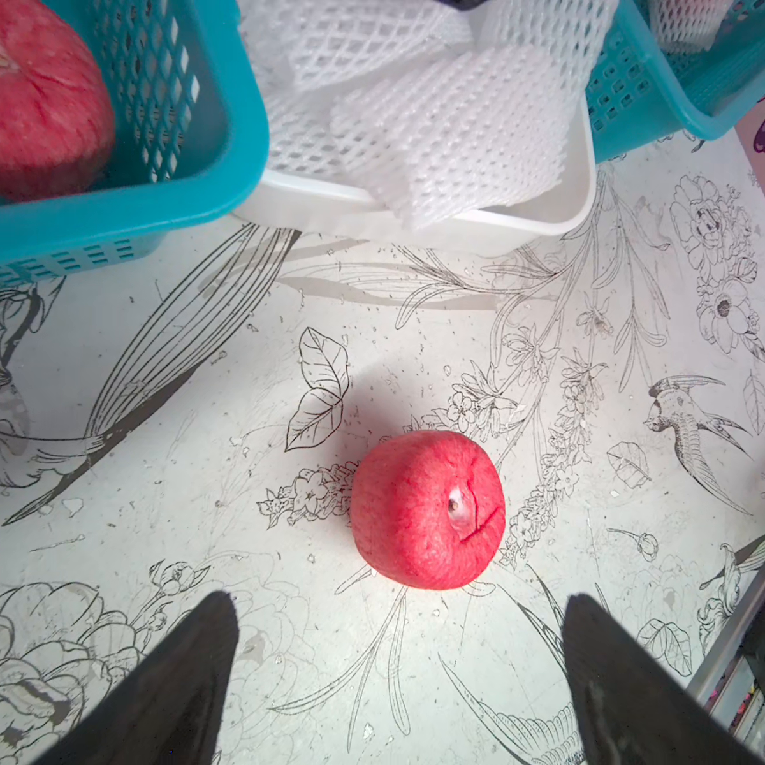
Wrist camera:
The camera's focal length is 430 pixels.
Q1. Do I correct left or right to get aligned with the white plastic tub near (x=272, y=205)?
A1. left

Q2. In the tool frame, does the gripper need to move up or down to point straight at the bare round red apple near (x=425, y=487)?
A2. down

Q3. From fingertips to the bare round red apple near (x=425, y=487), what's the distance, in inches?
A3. 3.5 inches

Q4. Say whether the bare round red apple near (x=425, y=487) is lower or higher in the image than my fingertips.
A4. higher

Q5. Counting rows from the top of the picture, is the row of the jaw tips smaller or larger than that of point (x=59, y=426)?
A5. larger

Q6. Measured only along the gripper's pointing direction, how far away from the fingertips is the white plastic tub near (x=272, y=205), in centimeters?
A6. 16.5 centimeters

